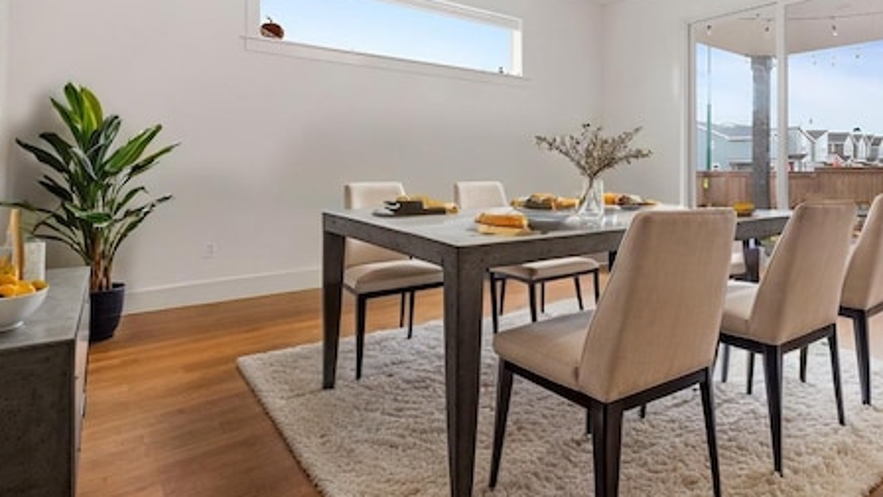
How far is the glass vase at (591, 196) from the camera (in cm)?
221.1
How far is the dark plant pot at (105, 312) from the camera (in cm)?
292.2
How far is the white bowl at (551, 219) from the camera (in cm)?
205.0
